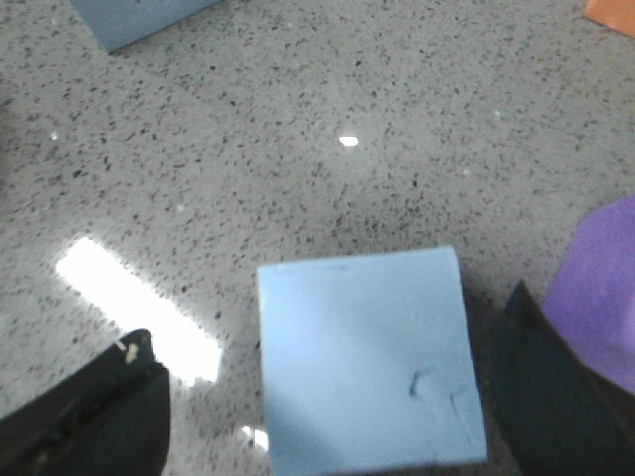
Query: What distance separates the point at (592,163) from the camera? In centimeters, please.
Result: It's roughly 21.7 centimetres from the lens.
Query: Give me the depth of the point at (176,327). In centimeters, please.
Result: Roughly 20.0 centimetres.
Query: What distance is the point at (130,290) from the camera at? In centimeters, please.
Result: 20.2 centimetres.
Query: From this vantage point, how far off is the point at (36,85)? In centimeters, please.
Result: It's roughly 21.8 centimetres from the lens.
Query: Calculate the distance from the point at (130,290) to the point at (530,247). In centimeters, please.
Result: I get 16.9 centimetres.
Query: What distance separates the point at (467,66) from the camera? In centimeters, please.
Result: Roughly 22.5 centimetres from the viewpoint.
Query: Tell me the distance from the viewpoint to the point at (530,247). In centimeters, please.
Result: It's 20.9 centimetres away.
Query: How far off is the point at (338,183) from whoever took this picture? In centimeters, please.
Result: Close to 21.3 centimetres.
